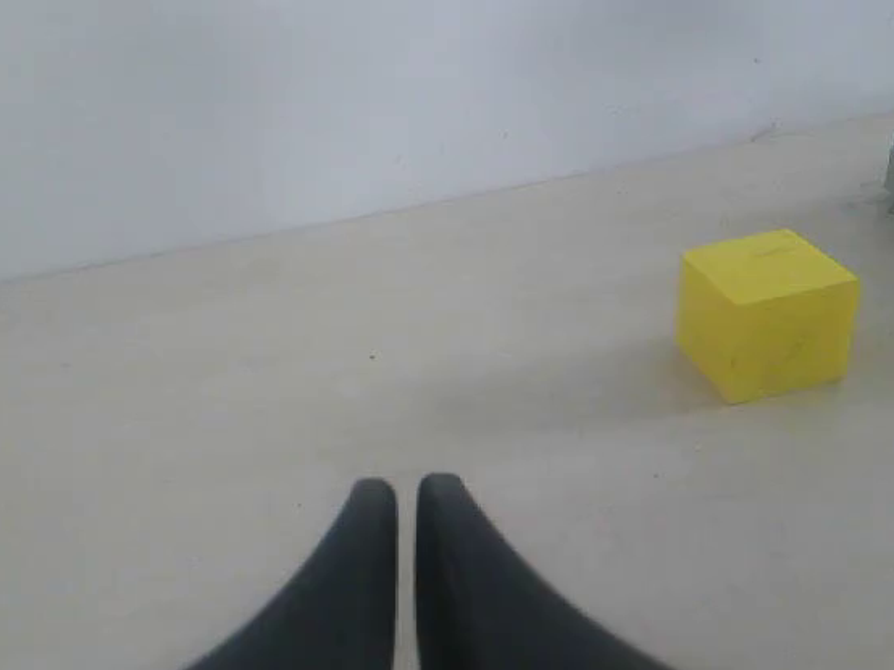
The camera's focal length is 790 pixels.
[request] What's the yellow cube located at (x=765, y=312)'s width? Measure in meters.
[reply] ~0.090 m.
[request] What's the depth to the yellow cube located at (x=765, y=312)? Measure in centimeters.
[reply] ~36.6 cm.
